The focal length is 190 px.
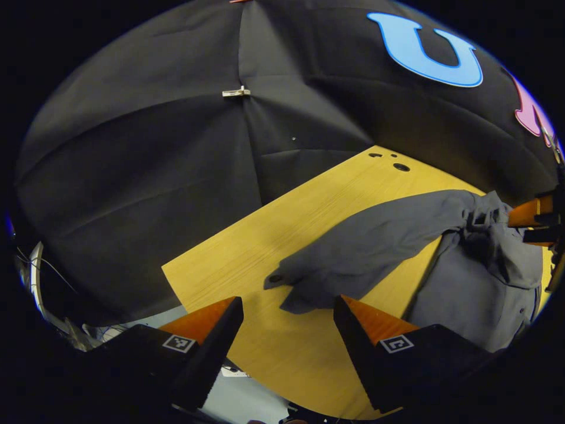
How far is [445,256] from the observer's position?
0.688 feet

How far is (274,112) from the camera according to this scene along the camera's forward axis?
579mm

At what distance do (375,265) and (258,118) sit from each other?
609 millimetres

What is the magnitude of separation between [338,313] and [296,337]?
0.239 feet

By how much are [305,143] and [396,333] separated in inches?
27.38

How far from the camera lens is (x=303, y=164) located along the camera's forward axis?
2.308 feet

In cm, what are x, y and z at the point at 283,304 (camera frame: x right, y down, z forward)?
(0.0, 12.0, 19.4)

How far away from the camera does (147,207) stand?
511 millimetres

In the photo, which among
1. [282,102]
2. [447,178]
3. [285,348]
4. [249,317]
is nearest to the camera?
[285,348]

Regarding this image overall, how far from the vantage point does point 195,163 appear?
0.548 meters

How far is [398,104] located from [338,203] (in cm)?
43.1

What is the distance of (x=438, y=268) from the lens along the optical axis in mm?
196

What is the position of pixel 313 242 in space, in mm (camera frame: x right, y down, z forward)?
(44, 48, 257)

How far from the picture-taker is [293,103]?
56.7cm

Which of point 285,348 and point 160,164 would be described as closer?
point 285,348

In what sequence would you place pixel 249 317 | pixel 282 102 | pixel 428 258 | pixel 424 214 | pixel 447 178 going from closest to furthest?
pixel 249 317 < pixel 428 258 < pixel 424 214 < pixel 447 178 < pixel 282 102

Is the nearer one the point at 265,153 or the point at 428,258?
the point at 428,258

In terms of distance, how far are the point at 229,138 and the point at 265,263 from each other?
506 mm

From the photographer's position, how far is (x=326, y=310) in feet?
0.600

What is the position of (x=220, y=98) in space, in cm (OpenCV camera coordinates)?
(-20.4, -42.1, 48.9)

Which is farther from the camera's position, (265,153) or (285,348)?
(265,153)

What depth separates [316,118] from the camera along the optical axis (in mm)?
596

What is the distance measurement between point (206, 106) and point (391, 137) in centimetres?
62.5
